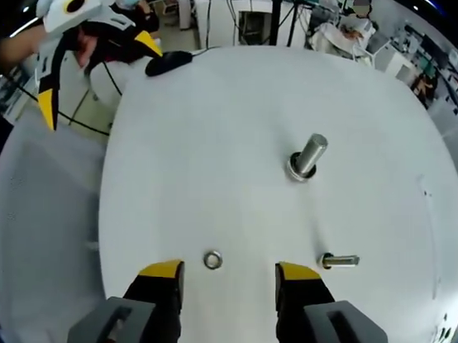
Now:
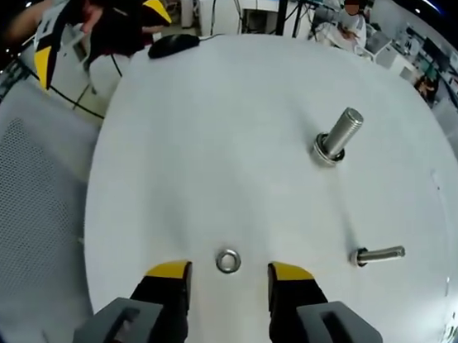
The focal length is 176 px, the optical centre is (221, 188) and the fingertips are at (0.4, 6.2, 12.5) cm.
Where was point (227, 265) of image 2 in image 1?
[212, 262]
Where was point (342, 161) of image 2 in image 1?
[314, 177]
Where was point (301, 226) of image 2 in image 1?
[274, 234]
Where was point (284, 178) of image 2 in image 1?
[260, 193]
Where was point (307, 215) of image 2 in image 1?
[279, 224]
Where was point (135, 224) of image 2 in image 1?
[141, 231]
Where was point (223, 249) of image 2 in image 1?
[210, 250]
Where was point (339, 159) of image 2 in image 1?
[310, 176]
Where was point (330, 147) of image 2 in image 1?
[300, 167]
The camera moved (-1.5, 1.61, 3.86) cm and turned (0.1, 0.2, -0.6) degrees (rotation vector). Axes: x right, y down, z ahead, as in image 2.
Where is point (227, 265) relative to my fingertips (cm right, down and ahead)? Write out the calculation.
Match in image 1: (212, 262)
Lens distortion: too large to triangulate
Estimated depth ≈ 12.7 cm
Right of the camera ≈ 0.5 cm
Down from the camera ≈ 6.0 cm
From the fingertips = (right, down, depth) - fingertips = (0.5, 6.0, 12.7) - (0.4, 6.2, 12.5) = (0.1, -0.2, 0.2) cm
Between the fingers? yes
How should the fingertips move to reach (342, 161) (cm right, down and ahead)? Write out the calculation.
Match in image 1: (314, 177)
Lens distortion: too large to triangulate
Estimated depth ≈ 16.0 cm
Right of the camera ≈ 13.5 cm
Down from the camera ≈ -3.0 cm
From the fingertips = (right, down, depth) - fingertips = (13.5, -3.0, 16.0) - (0.4, 6.2, 12.5) = (13.1, -9.2, 3.5) cm
Between the fingers? no
